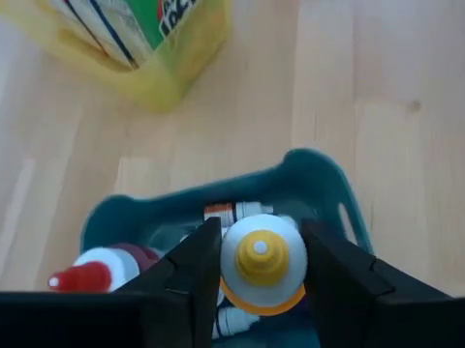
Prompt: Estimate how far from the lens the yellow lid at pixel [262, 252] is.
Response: 86 mm or so.

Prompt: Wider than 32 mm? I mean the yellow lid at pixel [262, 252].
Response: No

